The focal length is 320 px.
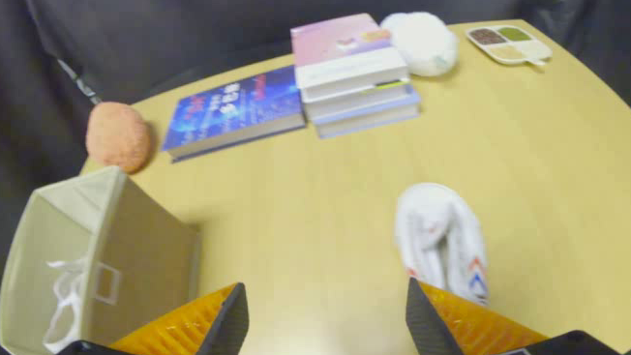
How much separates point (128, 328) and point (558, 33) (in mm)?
1265

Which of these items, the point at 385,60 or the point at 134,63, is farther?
the point at 134,63

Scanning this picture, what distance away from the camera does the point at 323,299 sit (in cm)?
33.0

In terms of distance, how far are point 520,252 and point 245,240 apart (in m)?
0.345

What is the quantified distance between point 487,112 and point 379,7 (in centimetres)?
48.4

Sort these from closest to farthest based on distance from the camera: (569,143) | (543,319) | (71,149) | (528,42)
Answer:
(543,319)
(569,143)
(528,42)
(71,149)

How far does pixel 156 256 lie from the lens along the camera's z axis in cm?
32.6

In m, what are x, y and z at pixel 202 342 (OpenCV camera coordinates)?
(-0.039, 0.064, 0.089)

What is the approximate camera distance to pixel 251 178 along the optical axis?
0.485 meters

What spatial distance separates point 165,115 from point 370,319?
2.218 ft

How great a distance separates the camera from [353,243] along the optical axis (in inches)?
14.58

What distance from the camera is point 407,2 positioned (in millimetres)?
697

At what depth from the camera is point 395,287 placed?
0.320m

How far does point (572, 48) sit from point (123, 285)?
1.304 meters

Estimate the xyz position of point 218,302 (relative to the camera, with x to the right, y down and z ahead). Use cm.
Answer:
(-4.2, 6.1, 12.2)

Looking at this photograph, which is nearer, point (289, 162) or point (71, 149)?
point (289, 162)

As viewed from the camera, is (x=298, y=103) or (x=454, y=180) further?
(x=298, y=103)

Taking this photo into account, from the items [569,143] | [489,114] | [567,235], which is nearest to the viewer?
[567,235]

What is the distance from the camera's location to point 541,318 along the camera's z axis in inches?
9.59

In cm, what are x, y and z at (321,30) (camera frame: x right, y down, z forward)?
(1.0, -34.3, 58.3)

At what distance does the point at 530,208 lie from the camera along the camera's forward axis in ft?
1.096

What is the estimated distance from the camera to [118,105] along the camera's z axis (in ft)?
1.913
